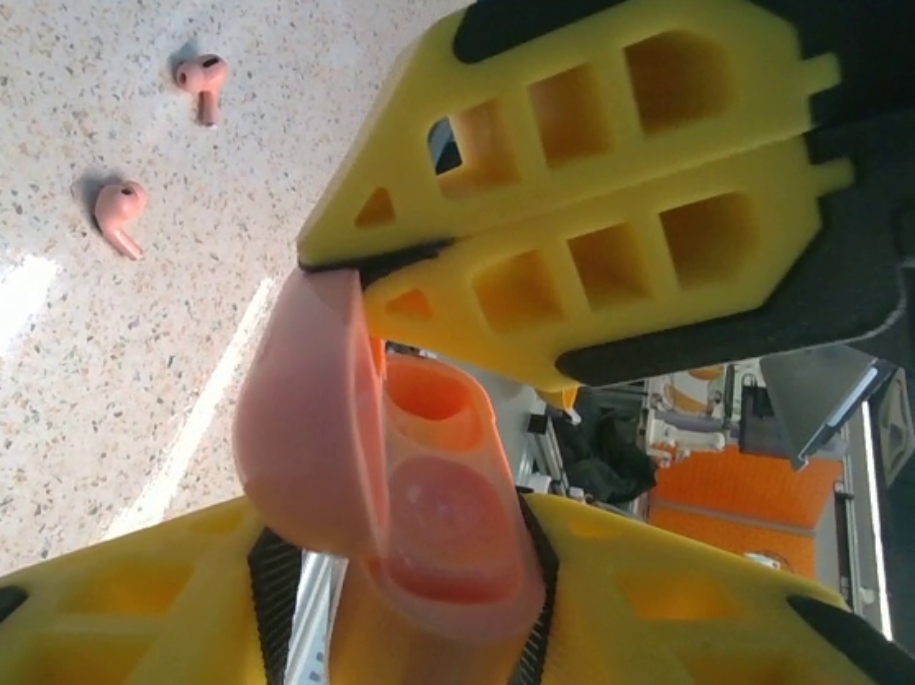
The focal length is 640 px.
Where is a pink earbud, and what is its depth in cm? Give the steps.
Location: (120, 202)
Opposite edges: (116, 250), (123, 183)
Size in the image = √((123 - 116)² + (250 - 183)²) = 67 px
True size ≈ 2.7 cm
Depth = focal length · true size / size in the image = 640 · 2.7 / 67 = 25.8 cm
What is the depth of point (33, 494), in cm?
23.1
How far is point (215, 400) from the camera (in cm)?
31.7
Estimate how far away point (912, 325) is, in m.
0.099
